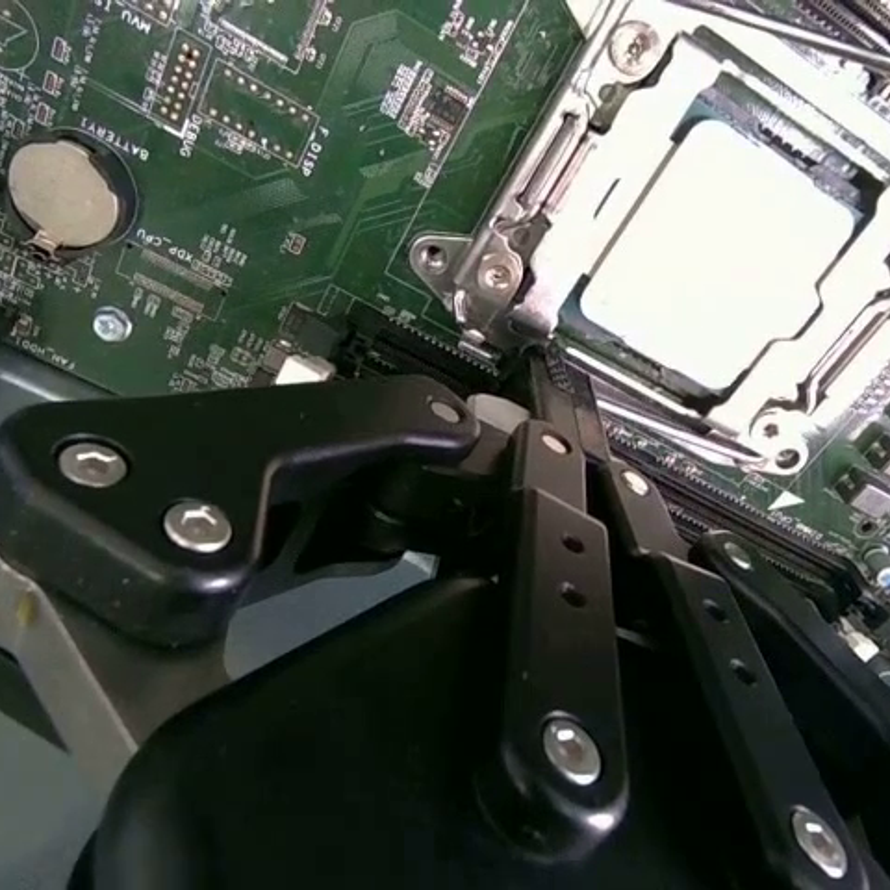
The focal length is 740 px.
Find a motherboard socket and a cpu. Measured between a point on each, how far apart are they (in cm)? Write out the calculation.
Motherboard socket: at (553, 177), depth ~ 13.7 cm
Cpu: at (725, 260), depth ~ 14.3 cm
Difference across the image ~ 3.7 cm
Depth difference = 14.3 - 13.7 = 0.6 cm
Total distance = sqrt(difference across the image**2 + depth difference**2) = sqrt(3.7**2 + 0.6**2) = 3.7 cm
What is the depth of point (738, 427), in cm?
16.3
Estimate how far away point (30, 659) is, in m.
0.073
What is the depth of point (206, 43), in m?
0.131
